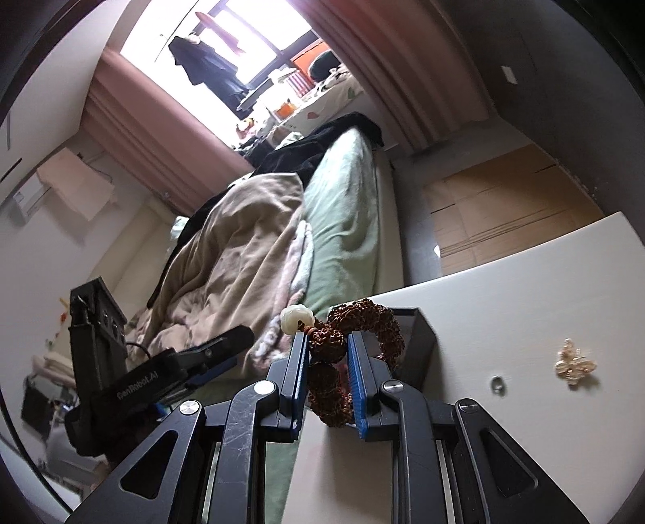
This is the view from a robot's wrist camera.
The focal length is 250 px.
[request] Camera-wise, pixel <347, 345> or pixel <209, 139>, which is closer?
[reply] pixel <347, 345>
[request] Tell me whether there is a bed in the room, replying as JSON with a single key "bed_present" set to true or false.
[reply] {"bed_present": true}
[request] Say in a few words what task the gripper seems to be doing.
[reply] Handling a brown beaded bracelet
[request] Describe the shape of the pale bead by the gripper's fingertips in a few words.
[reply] Round, like a small ball
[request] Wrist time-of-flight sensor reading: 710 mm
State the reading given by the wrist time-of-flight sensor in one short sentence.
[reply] The wrist time-of-flight sensor reads 710 mm.
